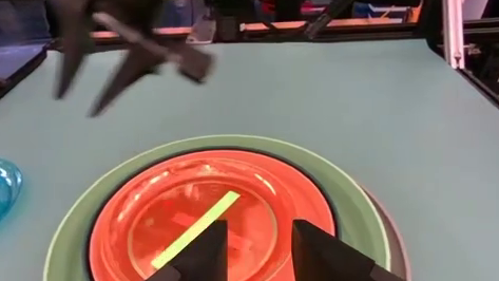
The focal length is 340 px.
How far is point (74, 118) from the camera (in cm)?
49.2
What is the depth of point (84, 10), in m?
0.28
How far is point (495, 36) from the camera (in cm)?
60.3
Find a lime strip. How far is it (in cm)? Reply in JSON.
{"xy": [215, 211], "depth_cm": 30.2}
